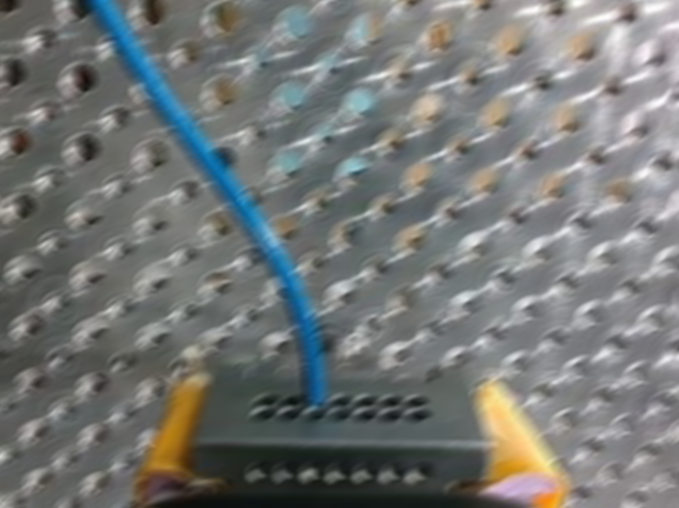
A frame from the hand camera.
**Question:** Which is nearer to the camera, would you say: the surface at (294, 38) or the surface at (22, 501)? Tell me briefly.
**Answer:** The nearer one is the surface at (294, 38).

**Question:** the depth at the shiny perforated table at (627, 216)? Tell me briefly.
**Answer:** Maybe 24.7 centimetres.

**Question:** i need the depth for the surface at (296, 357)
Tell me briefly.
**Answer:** 26.6 centimetres.

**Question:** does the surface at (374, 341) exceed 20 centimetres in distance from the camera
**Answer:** yes

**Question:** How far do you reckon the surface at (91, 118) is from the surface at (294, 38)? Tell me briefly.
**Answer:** About 6.3 centimetres, straight-line.

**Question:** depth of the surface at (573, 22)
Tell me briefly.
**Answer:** Depth: 22.7 centimetres.

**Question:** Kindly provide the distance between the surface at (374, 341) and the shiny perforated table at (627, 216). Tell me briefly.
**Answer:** Approximately 8.8 centimetres.

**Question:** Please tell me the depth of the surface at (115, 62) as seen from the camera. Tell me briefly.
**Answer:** Its depth is about 22.9 centimetres.

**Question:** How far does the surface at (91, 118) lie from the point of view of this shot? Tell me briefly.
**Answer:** About 23.5 centimetres.

